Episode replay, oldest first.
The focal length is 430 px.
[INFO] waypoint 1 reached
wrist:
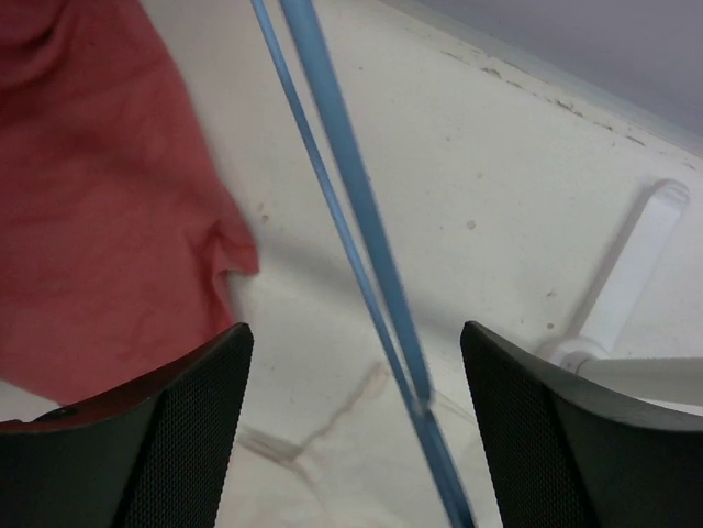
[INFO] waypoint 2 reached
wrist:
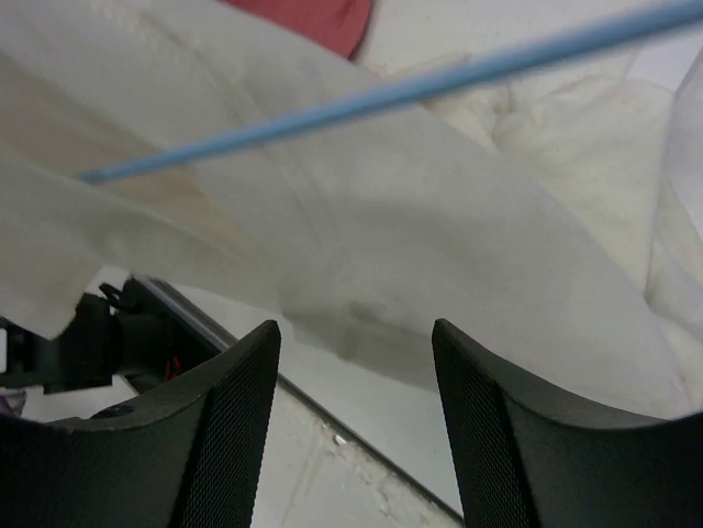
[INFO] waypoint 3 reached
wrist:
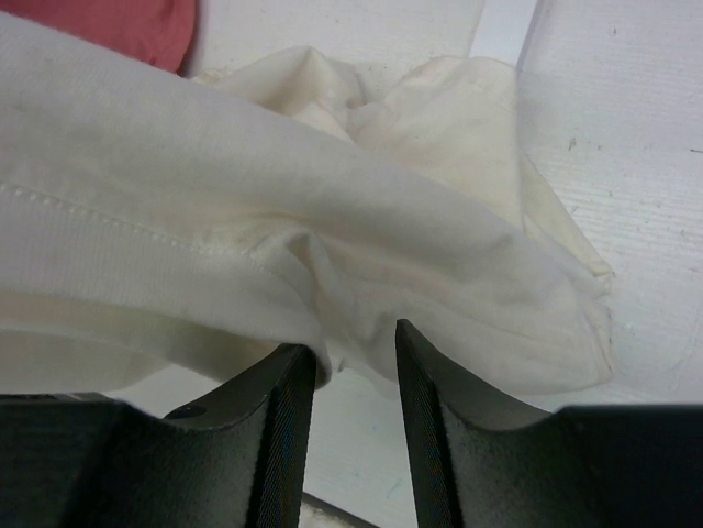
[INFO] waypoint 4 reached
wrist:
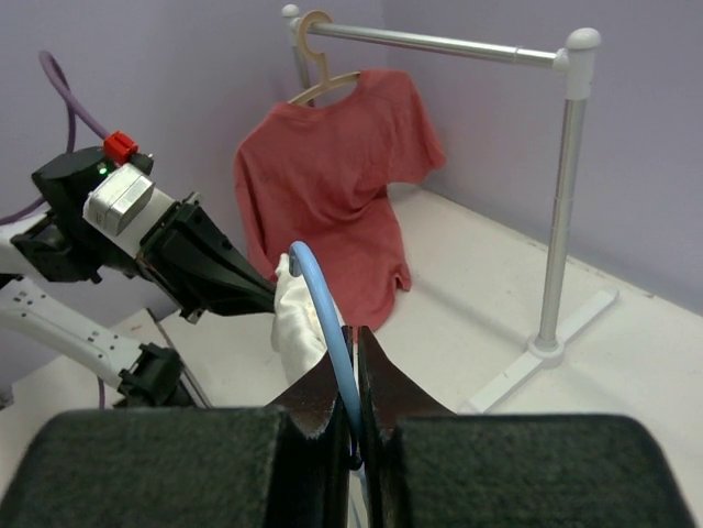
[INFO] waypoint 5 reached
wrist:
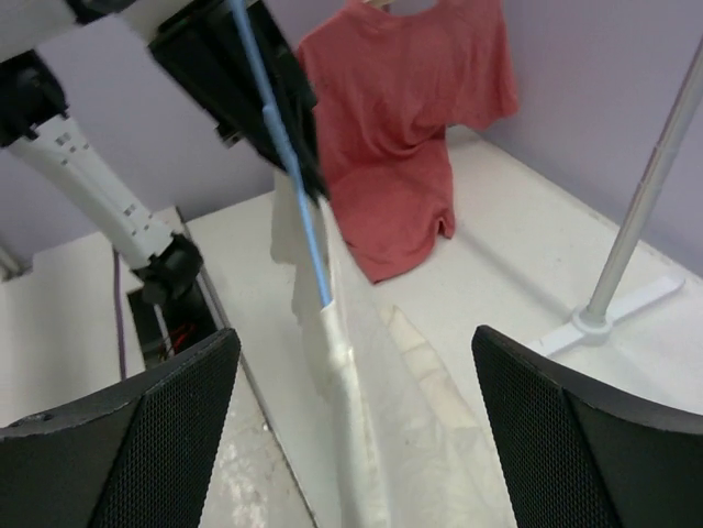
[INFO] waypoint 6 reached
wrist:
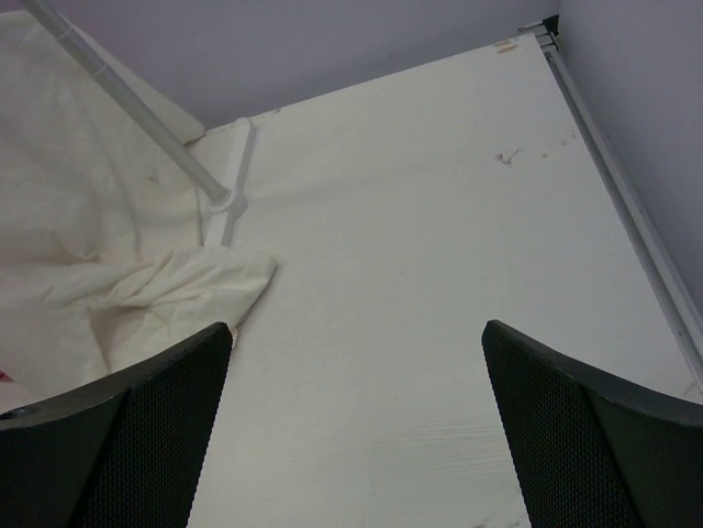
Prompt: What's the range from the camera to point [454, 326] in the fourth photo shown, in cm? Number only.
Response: 78.1

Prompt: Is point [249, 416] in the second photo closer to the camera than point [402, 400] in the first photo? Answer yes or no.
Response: Yes

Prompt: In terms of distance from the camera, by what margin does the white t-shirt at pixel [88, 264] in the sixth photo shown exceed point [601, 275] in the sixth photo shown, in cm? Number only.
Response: 15.6

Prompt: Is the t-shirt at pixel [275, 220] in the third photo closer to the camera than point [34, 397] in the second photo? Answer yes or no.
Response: Yes

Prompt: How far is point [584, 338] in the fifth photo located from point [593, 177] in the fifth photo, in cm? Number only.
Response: 38.2

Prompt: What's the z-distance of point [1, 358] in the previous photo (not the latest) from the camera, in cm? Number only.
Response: 65.7

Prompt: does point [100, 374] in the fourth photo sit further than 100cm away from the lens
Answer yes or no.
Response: No

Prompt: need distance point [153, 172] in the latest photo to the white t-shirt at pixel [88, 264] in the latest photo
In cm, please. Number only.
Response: 18.9

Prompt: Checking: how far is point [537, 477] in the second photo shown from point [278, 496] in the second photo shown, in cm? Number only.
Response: 37.2

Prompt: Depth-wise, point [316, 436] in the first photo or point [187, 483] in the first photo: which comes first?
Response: point [187, 483] in the first photo

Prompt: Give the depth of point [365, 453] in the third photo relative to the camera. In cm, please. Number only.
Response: 29.0

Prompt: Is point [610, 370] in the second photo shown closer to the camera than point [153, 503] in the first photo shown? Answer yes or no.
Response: No

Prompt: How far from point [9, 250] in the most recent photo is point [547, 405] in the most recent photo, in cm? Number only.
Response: 63.4

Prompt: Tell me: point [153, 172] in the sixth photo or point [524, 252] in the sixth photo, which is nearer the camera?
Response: point [524, 252] in the sixth photo

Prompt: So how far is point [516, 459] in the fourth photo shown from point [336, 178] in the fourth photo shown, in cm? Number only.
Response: 90.0

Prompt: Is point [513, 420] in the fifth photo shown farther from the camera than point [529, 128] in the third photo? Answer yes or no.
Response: No

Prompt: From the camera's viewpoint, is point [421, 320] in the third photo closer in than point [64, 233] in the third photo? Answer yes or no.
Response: No

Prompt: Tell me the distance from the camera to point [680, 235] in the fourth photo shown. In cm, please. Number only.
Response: 70.5

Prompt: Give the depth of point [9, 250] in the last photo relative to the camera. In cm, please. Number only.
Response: 52.0

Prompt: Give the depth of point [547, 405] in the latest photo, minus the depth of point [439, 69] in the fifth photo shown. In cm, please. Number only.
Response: -71.3

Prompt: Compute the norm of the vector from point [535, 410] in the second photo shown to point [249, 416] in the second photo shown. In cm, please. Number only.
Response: 6.9

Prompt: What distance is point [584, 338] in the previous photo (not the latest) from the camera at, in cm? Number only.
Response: 61.9

